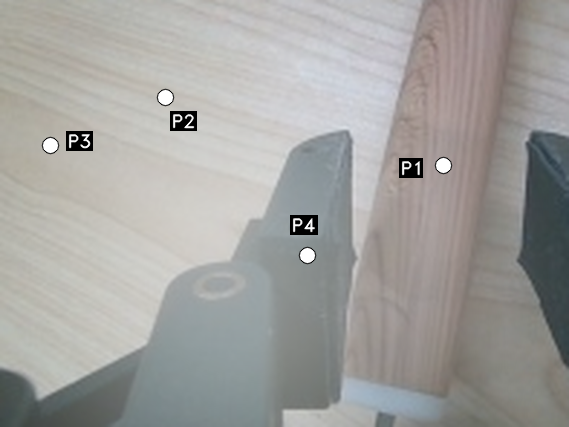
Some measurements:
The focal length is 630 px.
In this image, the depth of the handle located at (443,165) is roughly 116 millimeters.
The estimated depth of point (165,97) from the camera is 175 millimeters.
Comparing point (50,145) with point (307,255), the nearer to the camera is point (307,255).
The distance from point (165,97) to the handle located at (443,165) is 88 millimeters.
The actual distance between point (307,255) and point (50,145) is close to 138 millimeters.
